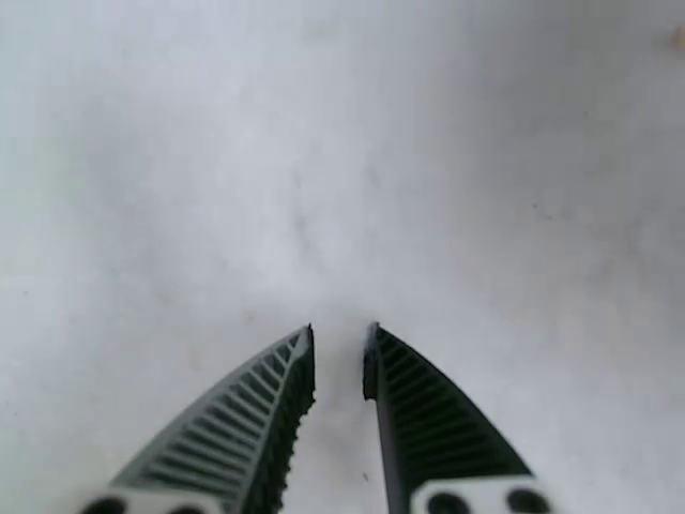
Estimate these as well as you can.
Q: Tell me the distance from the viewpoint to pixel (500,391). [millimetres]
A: Roughly 125 millimetres from the viewpoint.
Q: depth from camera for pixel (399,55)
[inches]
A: 5 inches, roughly.
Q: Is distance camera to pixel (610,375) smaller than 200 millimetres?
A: Yes.
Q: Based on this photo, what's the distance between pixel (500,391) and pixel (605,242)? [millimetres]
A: I get 45 millimetres.
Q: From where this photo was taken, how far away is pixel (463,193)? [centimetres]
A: 13 centimetres.
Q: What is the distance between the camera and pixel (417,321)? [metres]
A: About 0.13 metres from the camera.
